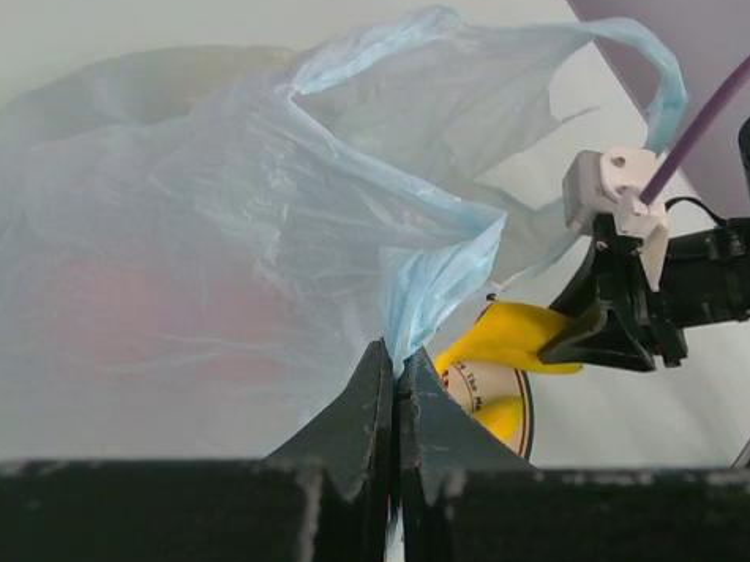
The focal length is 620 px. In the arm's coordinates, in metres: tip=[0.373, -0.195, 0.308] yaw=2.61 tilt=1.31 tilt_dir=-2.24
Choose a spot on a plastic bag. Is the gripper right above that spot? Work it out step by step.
Plastic bag: pixel (136, 286)
Spot straight below the gripper: (394, 349)
Gap right in the picture ≈ -0.052 m
Gap up in the picture ≈ 0.097 m
Picture right, in the arm's axes = (cos(yaw), sin(yaw)) = (cos(2.61), sin(2.61)) = (-0.862, 0.507)
Picture up, in the arm's axes = (-sin(yaw), cos(yaw)) = (-0.507, -0.862)
Move = gap right * picture right + gap up * picture up = -0.052 * (-0.862, 0.507) + 0.097 * (-0.507, -0.862) = (-0.004, -0.110) m
Goal = tip + move = (0.373, -0.195) + (-0.004, -0.110) = (0.369, -0.305) m
Distance to move = sqrt((-0.004)^2 + (-0.110)^2) = 0.110 m
Lined up (within 0.02 m)? 0.110 >= 0.02, so no
